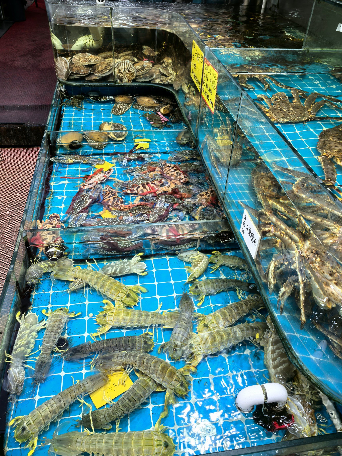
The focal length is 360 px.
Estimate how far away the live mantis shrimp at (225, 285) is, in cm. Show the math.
Edges: (191, 293), (254, 283)
True size ~ 18.9 cm
Size in pixels = sqrt((254 - 191)**2 + (293 - 283)**2) = 64 px
Depth = focal length * true size / size in pixels = 360 * 18.9 / 64 = 106.3 cm
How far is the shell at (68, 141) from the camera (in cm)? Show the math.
Edges: (56, 140), (82, 140)
True size ~ 11.9 cm
Size in pixels = 82 - 56 = 26 px
Depth = focal length * true size / size in pixels = 360 * 11.9 / 26 = 164.8 cm
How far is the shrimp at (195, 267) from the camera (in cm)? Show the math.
Edges: (187, 250), (197, 277)
True size ~ 8.8 cm
Size in pixels = sqrt((197 - 187)**2 + (277 - 250)**2) = 29 px
Depth = focal length * true size / size in pixels = 360 * 8.8 / 29 = 109.2 cm
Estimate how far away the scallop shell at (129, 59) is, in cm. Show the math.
Edges: (121, 57), (138, 61)
True size ~ 10.5 cm
Size in pixels = sqrt((138 - 121)**2 + (61 - 57)**2) = 17 px
Depth = focal length * true size / size in pixels = 360 * 10.5 / 17 = 222.4 cm
